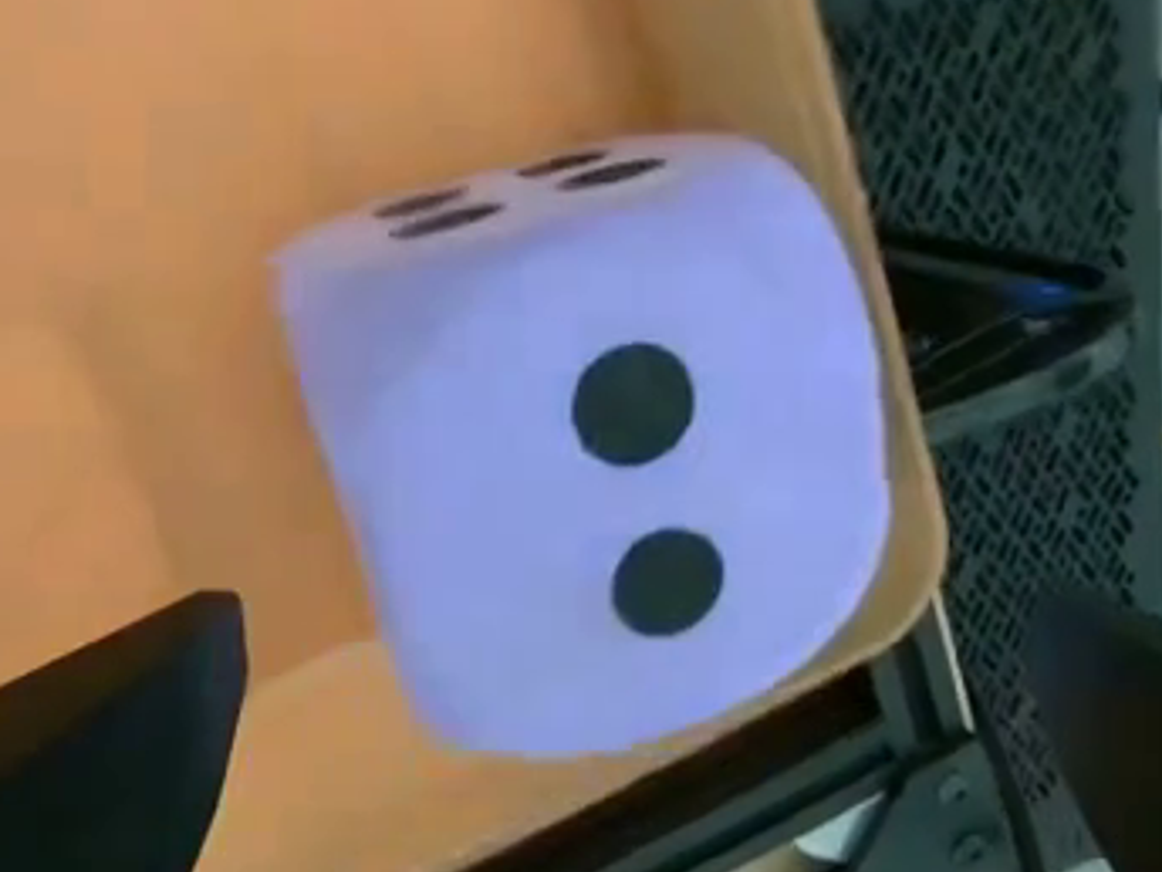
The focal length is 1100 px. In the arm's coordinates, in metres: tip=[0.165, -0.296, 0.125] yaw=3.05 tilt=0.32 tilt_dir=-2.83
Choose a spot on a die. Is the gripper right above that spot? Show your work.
Die: at (579, 326)
Where the gripper would land: (530, 527)
Gap right in the picture ≈ 0.006 m
Gap up in the picture ≈ 0.027 m
Picture right, in the arm's axes = (cos(yaw), sin(yaw)) = (cos(3.05), sin(3.05)) = (-0.996, 0.091)
Picture up, in the arm's axes = (-sin(yaw), cos(yaw)) = (-0.091, -0.996)
Move = gap right × picture right + gap up × picture up = 0.006 × (-0.996, 0.091) + 0.027 × (-0.091, -0.996) = (-0.008, -0.026) m
Goal = tip + move = (0.165, -0.296) + (-0.008, -0.026) = (0.157, -0.322) m
Length of the move = √((-0.008)² + (-0.026)²) = 0.027 m
Lined up (within 0.02 m)? 0.027 ≥ 0.02, so no
